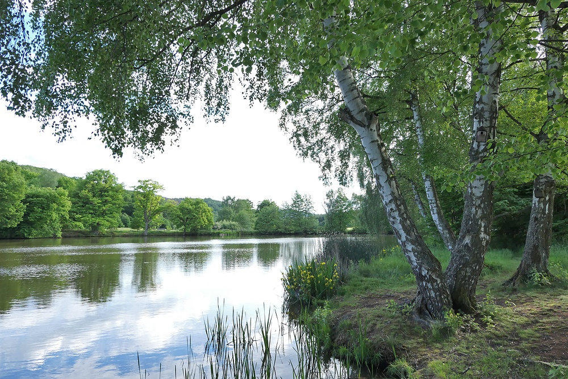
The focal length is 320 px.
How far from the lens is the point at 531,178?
127 inches

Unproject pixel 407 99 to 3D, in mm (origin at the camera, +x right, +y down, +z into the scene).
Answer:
(2502, -1818, 6465)

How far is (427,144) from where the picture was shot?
618 cm

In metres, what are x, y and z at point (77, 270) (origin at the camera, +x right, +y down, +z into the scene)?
(-7.42, 2.92, 11.47)

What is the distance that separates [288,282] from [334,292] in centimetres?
123

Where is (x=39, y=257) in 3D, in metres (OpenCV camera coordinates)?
(-11.88, 3.31, 15.51)

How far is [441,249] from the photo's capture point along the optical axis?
1169 centimetres

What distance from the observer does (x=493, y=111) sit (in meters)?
3.84

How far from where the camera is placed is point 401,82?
546 cm

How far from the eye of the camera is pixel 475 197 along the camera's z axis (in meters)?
3.86

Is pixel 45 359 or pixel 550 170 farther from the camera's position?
pixel 45 359

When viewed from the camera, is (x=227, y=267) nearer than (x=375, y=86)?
No

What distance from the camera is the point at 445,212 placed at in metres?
11.9

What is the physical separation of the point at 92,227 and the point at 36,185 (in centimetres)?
1424

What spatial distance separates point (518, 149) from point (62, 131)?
5.56 meters

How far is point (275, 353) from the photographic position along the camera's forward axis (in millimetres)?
4188

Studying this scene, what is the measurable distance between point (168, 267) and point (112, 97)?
984 centimetres

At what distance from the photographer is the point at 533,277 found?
17.2ft

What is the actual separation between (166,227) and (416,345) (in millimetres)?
64019

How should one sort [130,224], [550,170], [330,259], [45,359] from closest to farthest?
[550,170]
[45,359]
[330,259]
[130,224]

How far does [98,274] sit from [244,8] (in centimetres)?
1003

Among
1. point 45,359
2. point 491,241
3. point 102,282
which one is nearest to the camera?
point 45,359

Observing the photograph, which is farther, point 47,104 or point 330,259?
point 330,259
